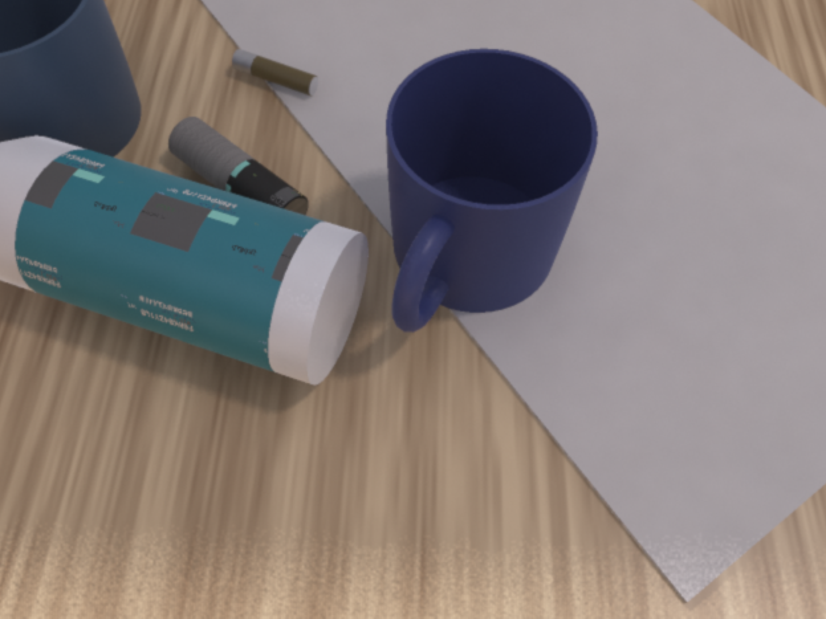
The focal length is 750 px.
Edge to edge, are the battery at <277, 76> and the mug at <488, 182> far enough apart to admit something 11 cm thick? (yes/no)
No

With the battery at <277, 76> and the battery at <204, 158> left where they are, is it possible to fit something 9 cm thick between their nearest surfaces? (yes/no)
No

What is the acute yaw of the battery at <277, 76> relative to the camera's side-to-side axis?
24 deg

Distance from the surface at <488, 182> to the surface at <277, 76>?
12 cm

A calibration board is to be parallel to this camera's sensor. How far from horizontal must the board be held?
29 deg

